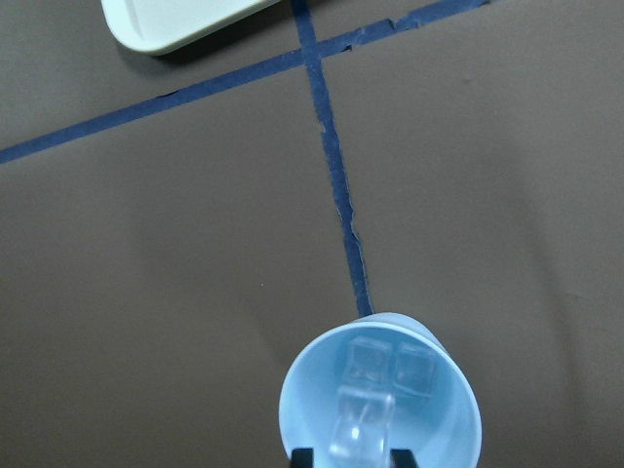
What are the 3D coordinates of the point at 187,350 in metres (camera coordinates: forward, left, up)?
(0.286, 0.079, -0.075)

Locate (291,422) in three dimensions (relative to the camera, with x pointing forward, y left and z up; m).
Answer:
(0.185, 0.009, -0.078)

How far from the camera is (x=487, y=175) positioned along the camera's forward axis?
240mm

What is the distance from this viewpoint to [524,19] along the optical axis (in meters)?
0.235

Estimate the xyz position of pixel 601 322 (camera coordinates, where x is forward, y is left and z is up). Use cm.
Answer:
(22.7, -14.6, -4.6)

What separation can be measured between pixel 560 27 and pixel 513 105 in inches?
1.77

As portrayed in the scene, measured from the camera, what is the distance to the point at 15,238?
0.319 metres

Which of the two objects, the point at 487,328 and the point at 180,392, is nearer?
the point at 487,328

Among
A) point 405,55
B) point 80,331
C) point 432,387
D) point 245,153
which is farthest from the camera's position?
point 80,331

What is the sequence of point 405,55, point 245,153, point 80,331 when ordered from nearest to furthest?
point 405,55
point 245,153
point 80,331

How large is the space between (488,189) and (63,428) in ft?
1.044

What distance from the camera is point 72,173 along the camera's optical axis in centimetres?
30.6

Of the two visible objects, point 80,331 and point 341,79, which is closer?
point 341,79

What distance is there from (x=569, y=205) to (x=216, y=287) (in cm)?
20.4

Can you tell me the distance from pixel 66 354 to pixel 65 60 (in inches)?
7.94

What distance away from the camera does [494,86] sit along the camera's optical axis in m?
0.239

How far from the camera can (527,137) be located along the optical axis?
23.5 centimetres

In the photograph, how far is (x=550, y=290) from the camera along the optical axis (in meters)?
0.233

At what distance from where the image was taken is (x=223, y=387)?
0.280 meters

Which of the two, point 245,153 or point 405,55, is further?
point 245,153

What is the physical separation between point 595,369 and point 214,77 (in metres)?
0.268

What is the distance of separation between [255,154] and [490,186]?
0.136 metres

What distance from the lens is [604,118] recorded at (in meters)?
0.226
